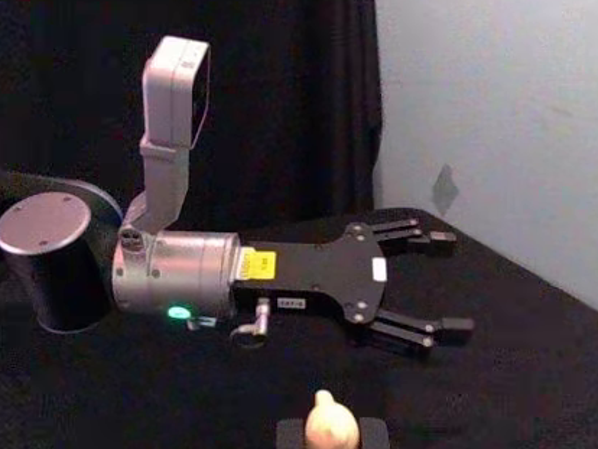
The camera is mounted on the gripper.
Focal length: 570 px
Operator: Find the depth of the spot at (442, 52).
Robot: About 77 cm.
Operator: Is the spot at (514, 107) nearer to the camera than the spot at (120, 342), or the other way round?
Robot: The spot at (120, 342).
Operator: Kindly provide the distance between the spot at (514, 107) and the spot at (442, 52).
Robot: About 17 cm.
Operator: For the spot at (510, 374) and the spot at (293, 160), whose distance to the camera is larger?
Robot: The spot at (293, 160).
